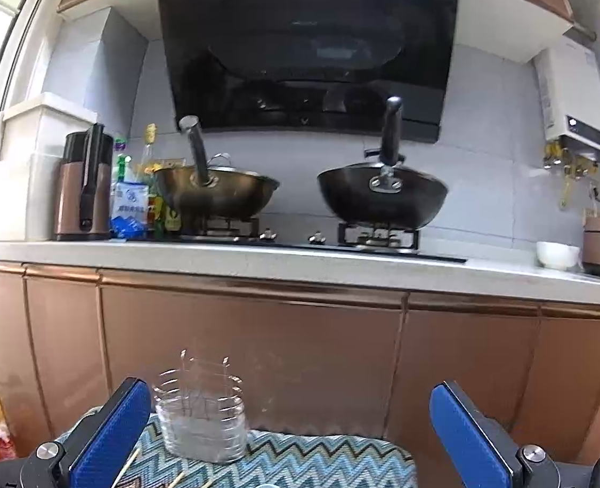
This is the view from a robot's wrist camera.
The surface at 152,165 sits 92.0 cm from the camera.
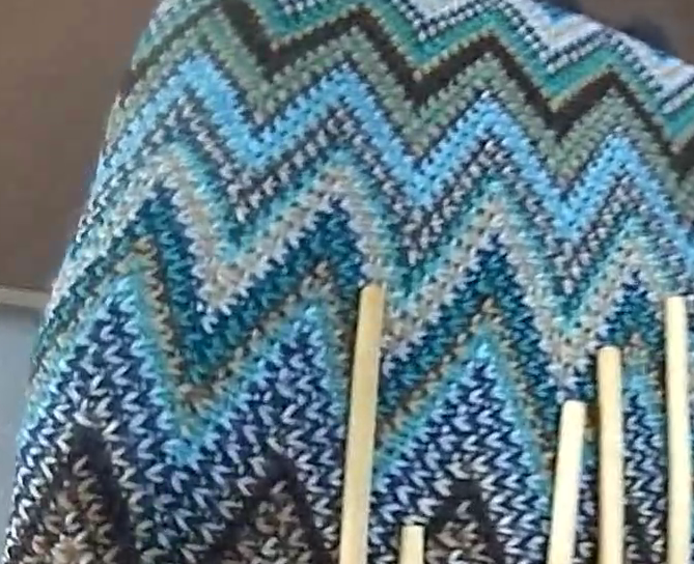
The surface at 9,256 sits 50.0 cm from the camera.
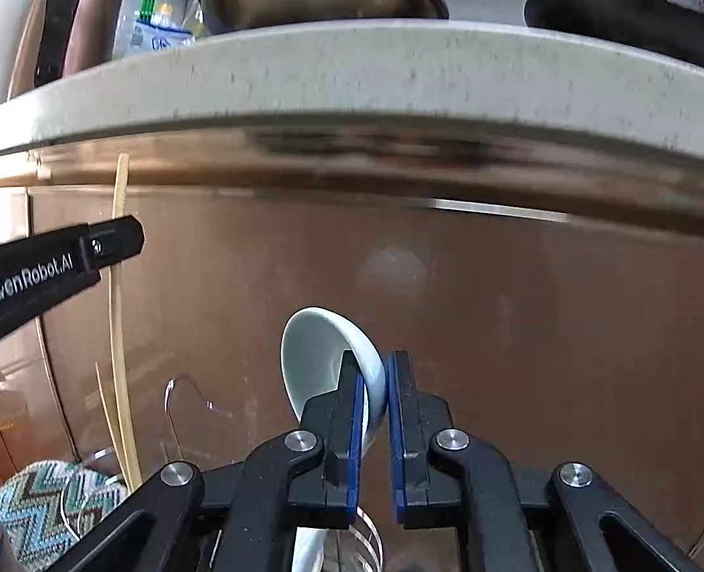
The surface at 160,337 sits 23.0 cm from the camera.
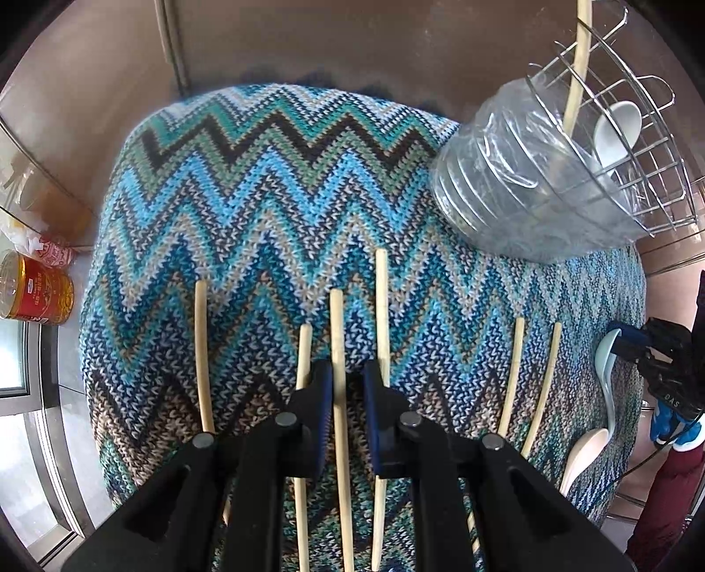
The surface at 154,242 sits 10.5 cm from the camera.
